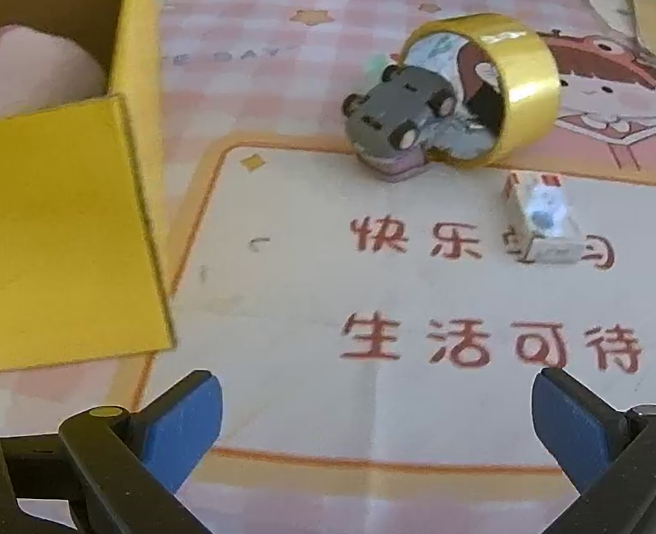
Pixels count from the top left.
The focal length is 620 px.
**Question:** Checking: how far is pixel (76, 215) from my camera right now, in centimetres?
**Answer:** 19.3 cm

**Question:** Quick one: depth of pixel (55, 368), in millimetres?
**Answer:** 244 mm

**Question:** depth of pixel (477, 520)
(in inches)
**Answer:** 8.1 in

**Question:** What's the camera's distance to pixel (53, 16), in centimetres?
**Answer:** 33.0 cm

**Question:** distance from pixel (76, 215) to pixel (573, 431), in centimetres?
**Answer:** 16.1 cm

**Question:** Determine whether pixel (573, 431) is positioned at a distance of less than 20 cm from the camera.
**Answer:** yes

